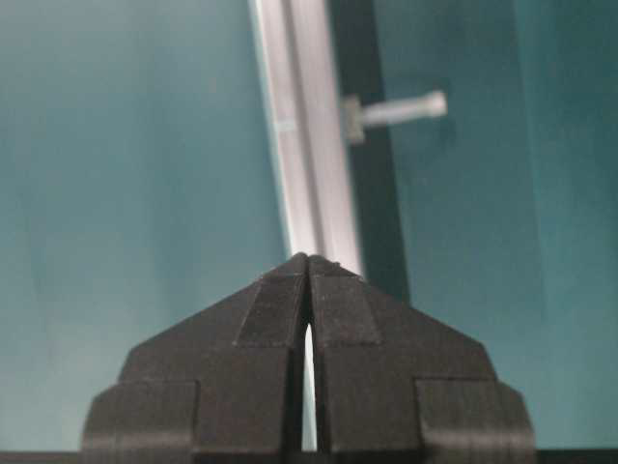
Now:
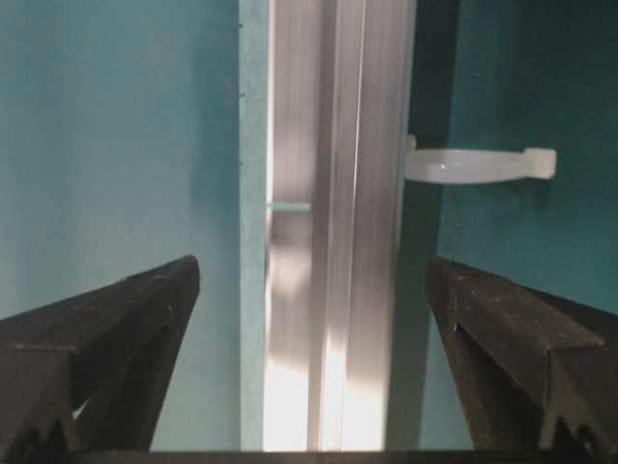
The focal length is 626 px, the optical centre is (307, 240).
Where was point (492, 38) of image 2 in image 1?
[396, 33]
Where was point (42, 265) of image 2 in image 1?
[163, 214]
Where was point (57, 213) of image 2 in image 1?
[168, 180]
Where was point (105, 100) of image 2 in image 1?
[189, 109]
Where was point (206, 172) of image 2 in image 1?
[249, 140]
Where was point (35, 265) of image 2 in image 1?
[158, 214]
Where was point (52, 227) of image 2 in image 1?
[166, 189]
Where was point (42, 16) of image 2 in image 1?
[152, 70]
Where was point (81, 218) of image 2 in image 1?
[182, 181]
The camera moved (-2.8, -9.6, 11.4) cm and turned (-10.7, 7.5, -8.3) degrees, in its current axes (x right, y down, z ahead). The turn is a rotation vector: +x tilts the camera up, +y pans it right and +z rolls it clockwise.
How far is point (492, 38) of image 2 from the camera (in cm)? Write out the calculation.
In image 1: (396, 33)
Lens distortion: small
Without the rotation = (396, 33) rotated by (10.7, -7.5, 8.3) degrees = (357, -92)
Parallax in x = 357 - 492 = -135 px
Pixels from centre = 357 - 307 = 50 px
Depth = (focal length * move right - pixels from centre * move ahead) / parallax = (626 * (-2.8) - 50 * 11.4) / (-135) = (-1752.8 - 570) / (-135) = -2322.8 / (-135) = 17.2 cm
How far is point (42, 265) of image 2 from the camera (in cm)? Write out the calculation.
In image 1: (163, 214)
Lens distortion: small
Without the rotation = (163, 214) rotated by (10.7, -7.5, 8.3) degrees = (82, 63)
Parallax in y = 63 - 265 = -202 px
Pixels from centre = 63 - 240 = -177 px
Depth = (focal length * move down - pixels from centre * move ahead) / parallax = (626 * (-9.6) - (-177) * 11.4) / (-202) = (-6009.6 - (-2017.8)) / (-202) = -3991.8 / (-202) = 19.8 cm
